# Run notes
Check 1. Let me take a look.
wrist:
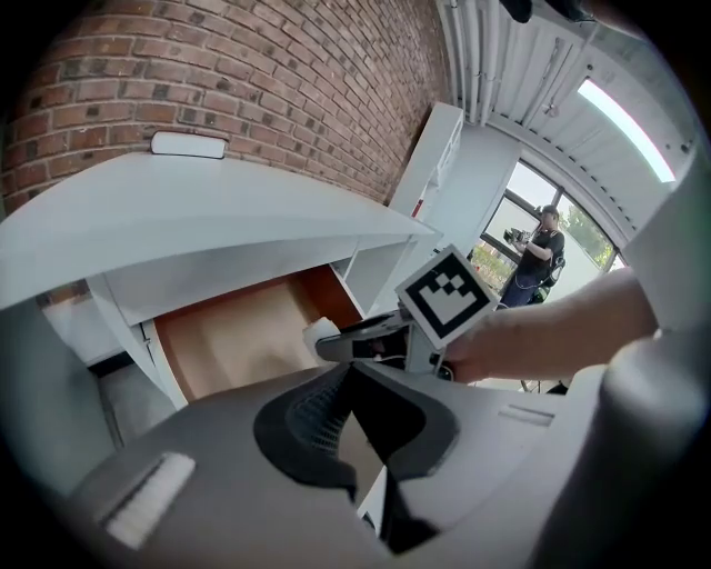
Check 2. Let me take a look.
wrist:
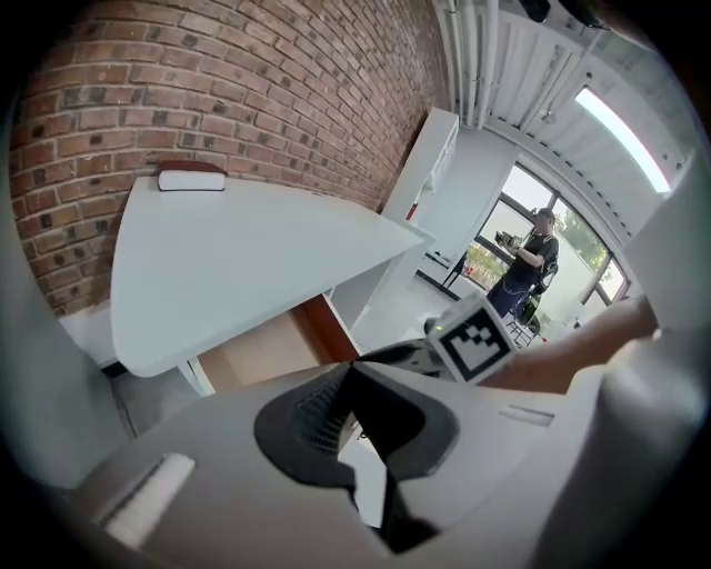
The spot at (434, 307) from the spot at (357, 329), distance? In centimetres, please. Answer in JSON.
{"result_cm": 142.6}
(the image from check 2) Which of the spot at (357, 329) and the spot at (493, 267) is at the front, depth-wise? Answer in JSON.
{"result": "spot at (357, 329)"}
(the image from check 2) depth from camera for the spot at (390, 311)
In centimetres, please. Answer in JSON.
{"result_cm": 165.4}
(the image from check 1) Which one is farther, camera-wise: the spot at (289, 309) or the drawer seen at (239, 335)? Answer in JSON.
{"result": "spot at (289, 309)"}
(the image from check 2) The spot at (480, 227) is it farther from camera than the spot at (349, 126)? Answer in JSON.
{"result": true}
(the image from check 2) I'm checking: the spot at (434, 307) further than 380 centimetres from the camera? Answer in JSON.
{"result": false}
